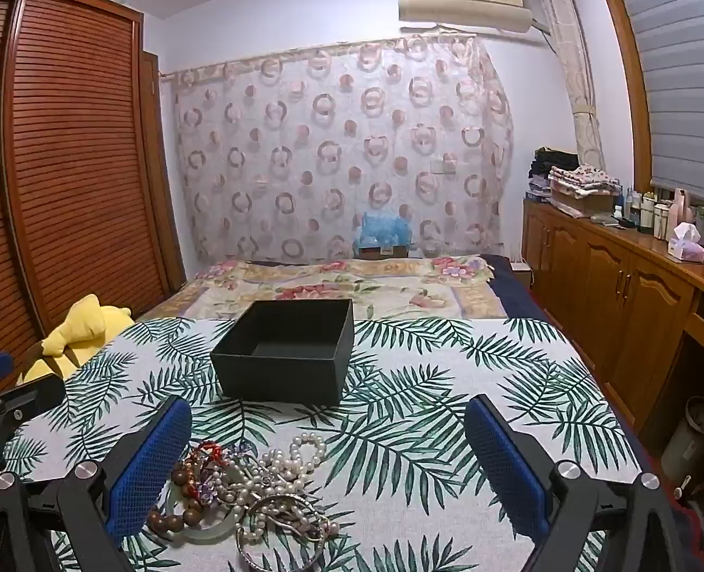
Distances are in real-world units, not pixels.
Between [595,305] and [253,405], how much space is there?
5.208ft

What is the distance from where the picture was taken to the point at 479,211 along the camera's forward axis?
2108 mm

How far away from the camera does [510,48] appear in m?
1.679

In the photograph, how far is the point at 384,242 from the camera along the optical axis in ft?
7.094

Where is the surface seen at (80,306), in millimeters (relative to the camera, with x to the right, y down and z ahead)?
(-678, 42, 636)

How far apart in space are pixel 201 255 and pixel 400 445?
2482 millimetres

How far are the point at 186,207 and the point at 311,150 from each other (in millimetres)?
1042

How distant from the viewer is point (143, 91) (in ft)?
3.702

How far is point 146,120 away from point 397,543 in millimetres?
1685

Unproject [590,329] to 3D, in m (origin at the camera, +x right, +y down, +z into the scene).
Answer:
(1.171, 0.188, 1.321)

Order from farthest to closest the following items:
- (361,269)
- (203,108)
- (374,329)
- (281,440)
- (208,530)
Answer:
(203,108)
(361,269)
(374,329)
(281,440)
(208,530)

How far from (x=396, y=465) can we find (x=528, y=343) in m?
0.245

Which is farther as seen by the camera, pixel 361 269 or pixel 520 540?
pixel 361 269

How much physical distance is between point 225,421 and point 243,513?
4.69 inches

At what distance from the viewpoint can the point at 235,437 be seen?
274 mm

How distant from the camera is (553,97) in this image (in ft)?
5.739

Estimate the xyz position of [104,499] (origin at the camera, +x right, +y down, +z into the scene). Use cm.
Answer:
(-5.7, 4.9, 4.9)

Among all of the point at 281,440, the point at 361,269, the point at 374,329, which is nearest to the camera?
the point at 281,440

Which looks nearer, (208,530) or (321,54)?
(208,530)

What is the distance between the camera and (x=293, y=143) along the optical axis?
2.075m

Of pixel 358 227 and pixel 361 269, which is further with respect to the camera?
pixel 358 227

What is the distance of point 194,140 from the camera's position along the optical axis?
2073 millimetres

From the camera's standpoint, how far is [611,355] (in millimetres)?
1123
